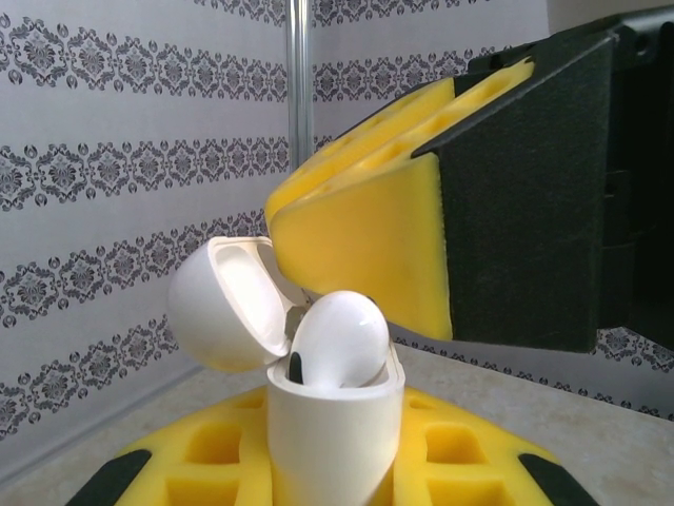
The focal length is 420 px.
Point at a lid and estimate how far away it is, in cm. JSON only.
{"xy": [235, 311], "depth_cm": 5.9}
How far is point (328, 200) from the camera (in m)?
0.08
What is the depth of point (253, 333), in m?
0.06
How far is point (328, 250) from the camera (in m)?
0.08
